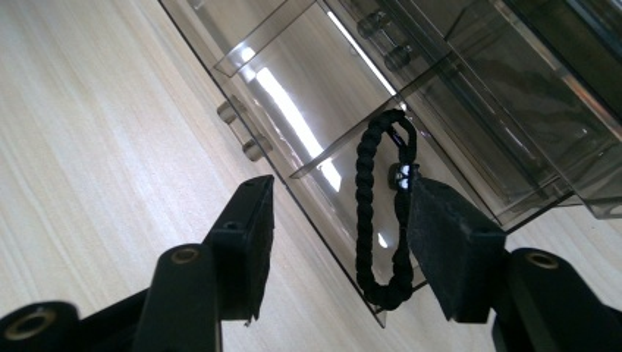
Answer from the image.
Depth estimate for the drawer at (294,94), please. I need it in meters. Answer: 0.197 m.
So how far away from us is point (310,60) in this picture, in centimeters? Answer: 20.0 cm.
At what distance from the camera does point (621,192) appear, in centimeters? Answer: 9.4 cm.
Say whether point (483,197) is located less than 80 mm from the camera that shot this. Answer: No.
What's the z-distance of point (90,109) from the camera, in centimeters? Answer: 20.6 cm.
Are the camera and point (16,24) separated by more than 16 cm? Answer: Yes.
